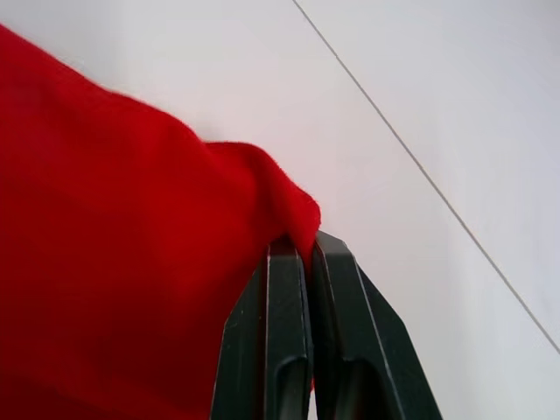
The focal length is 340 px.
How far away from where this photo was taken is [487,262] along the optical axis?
0.165 meters

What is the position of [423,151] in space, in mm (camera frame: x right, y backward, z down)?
(72, -171, -28)

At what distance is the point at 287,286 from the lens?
6.7 centimetres

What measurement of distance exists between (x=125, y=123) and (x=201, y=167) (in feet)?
0.092

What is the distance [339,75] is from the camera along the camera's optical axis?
164mm

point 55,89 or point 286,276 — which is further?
point 55,89

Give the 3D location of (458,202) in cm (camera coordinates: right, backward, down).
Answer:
(8.9, -17.0, -0.3)

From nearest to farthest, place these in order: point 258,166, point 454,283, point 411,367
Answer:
point 411,367
point 258,166
point 454,283

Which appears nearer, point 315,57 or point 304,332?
point 304,332

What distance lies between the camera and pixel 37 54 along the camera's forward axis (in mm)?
109

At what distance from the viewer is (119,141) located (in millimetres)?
103

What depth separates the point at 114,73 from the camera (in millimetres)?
112

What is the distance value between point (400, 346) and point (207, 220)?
6.1 cm

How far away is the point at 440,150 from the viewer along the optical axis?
0.176 meters

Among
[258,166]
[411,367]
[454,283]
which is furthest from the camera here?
[454,283]

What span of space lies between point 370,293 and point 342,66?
0.133 m

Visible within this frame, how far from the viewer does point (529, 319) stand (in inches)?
6.48

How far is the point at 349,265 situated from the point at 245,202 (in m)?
0.041

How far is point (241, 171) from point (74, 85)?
6.1 cm

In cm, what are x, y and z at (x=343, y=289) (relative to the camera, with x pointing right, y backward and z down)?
(1.2, -6.5, 1.6)

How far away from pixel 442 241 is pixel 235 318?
12.5 cm

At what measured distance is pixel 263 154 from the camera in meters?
0.104

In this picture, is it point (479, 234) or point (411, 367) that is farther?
point (479, 234)
